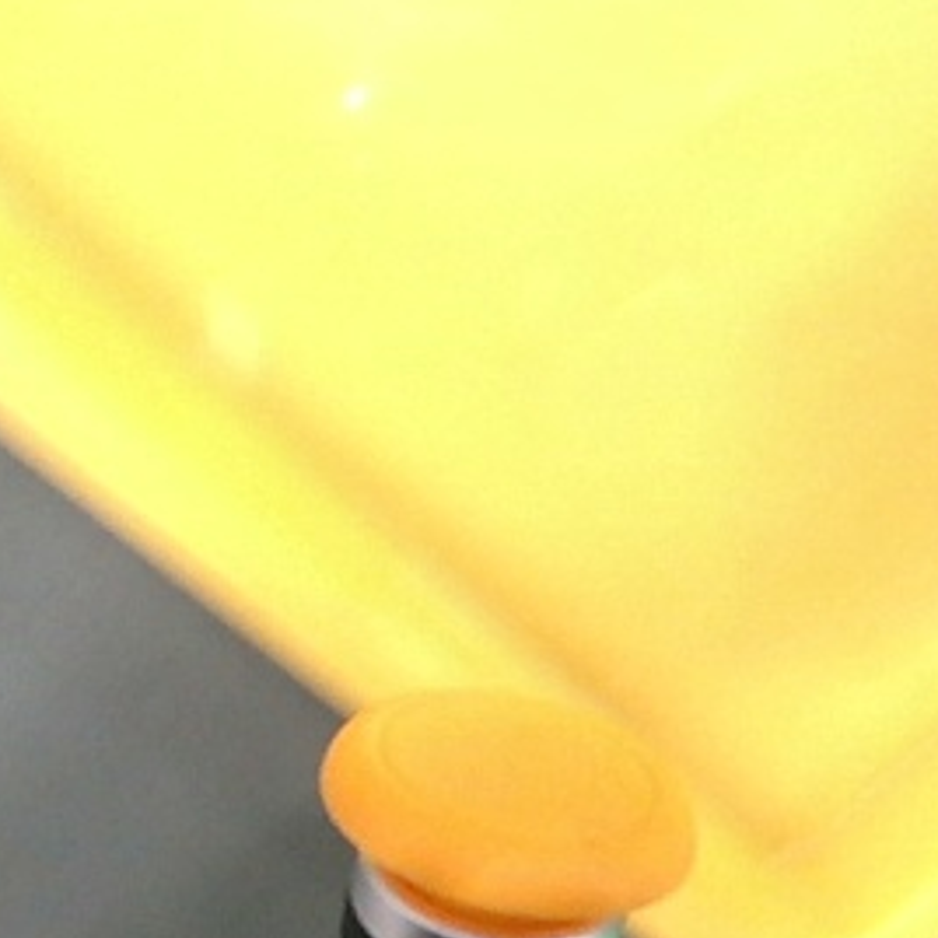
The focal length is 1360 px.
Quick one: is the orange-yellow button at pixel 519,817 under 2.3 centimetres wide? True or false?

false

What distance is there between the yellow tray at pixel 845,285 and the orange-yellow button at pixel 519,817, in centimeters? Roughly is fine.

18 centimetres

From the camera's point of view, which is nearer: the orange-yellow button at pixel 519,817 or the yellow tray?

the orange-yellow button

